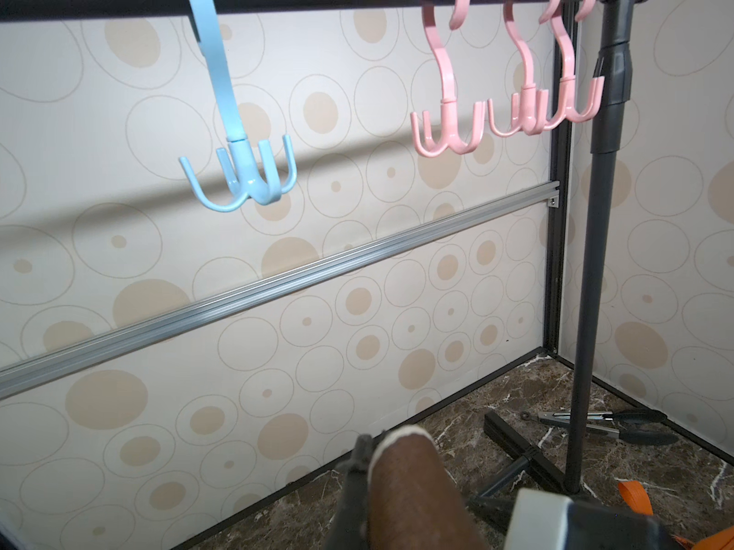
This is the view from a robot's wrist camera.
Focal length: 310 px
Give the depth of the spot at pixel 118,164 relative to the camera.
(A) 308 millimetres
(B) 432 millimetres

(B) 432 millimetres

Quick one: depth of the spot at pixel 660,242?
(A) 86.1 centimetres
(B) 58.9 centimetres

(B) 58.9 centimetres

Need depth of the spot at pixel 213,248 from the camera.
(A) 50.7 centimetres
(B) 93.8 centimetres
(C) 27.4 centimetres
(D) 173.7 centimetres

(A) 50.7 centimetres

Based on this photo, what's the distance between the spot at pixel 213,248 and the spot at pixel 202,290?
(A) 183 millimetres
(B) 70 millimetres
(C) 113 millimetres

(B) 70 millimetres

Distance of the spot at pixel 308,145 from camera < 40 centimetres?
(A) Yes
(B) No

(B) No

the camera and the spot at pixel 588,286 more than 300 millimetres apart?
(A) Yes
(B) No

(A) Yes

